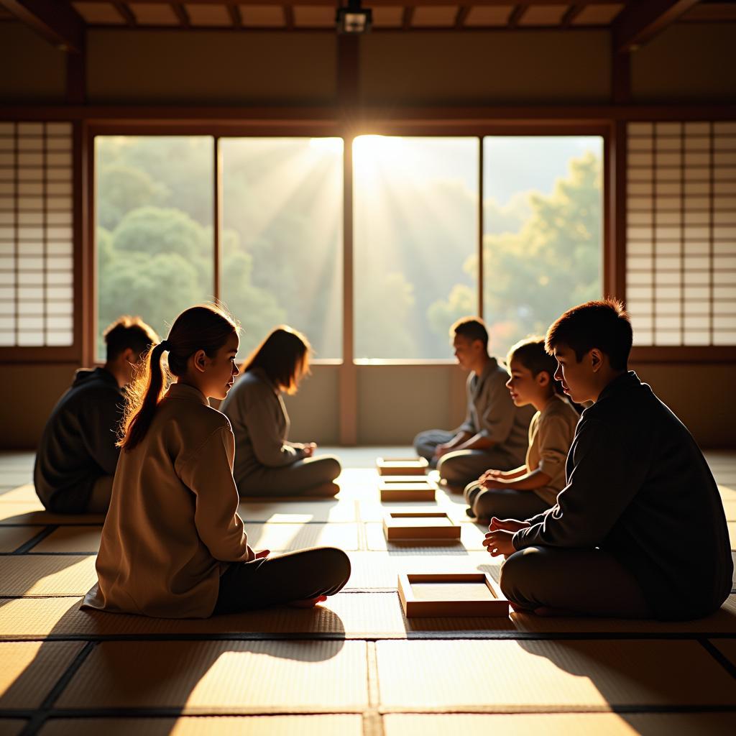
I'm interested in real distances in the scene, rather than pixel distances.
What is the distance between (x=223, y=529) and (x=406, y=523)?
113 centimetres

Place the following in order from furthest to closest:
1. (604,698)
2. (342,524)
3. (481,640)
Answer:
(342,524), (481,640), (604,698)

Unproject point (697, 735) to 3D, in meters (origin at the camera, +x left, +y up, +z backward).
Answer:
(-0.61, -0.68, -1.47)

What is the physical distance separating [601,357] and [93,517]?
224cm

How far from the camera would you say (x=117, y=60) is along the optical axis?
5703mm

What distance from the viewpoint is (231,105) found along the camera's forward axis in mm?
5742

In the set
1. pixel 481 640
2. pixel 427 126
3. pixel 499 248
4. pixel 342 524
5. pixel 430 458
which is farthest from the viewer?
pixel 499 248

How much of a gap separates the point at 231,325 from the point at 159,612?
0.76 meters

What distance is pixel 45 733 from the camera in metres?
1.47

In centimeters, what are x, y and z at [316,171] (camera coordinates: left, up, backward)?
(107, 411, -1650)

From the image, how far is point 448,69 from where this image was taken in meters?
5.77

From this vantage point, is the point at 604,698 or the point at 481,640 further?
the point at 481,640

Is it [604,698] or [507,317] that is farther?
[507,317]

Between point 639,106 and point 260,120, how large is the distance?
9.05ft

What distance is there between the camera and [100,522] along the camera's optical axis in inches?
126

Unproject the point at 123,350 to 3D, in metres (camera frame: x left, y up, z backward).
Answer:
(1.01, 0.07, -3.26)

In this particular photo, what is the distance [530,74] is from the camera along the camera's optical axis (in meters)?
5.76

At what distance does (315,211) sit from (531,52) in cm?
1079

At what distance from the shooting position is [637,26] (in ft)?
17.3

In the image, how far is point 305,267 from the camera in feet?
53.1

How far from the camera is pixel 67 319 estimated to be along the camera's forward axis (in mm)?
5852

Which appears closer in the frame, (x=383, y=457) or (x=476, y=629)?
(x=476, y=629)

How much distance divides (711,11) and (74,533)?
5316 millimetres
